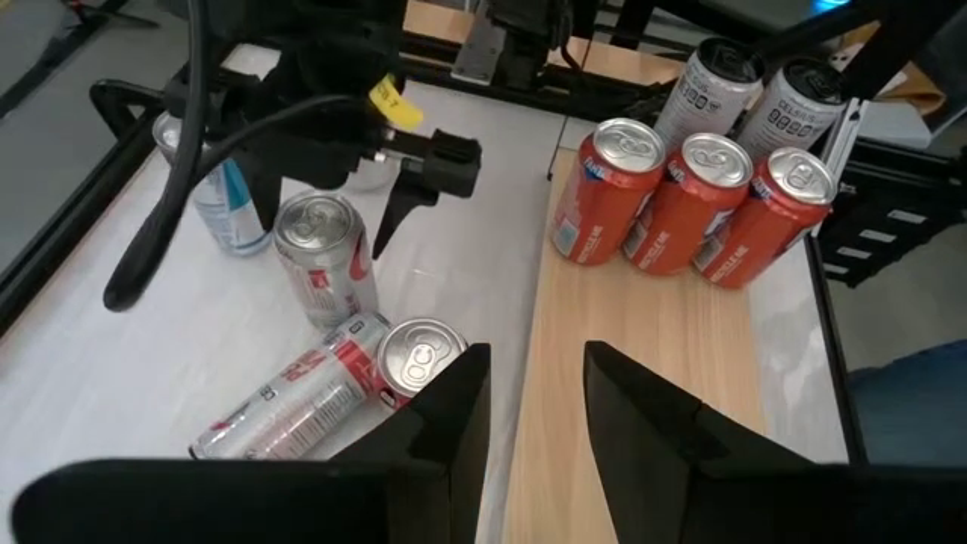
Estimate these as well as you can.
If the Coca-Cola can near (299, 405) and the Coke can near (783, 209) swapped places, which one would move leftward in the picture, the Coca-Cola can near (299, 405) or the Coke can near (783, 209)? the Coke can
If you crop this photo from the top edge downward, is the red can near (615, 173) the last of the two to be cut away, compared with the Coca-Cola can near (299, 405)? no
Tapping the red can near (615, 173) on its right side as the camera sees it: will that move the red can near (615, 173) away from the Coke can near (783, 209)? yes
Does a push to the left in the image carry the Coca-Cola can near (299, 405) toward or away from the red can near (615, 173)? away from
Sliding a ruler held flat across the picture from its bottom edge upward, which of the Coca-Cola can near (299, 405) or the red can near (615, 173) does the ruler reach first? the Coca-Cola can
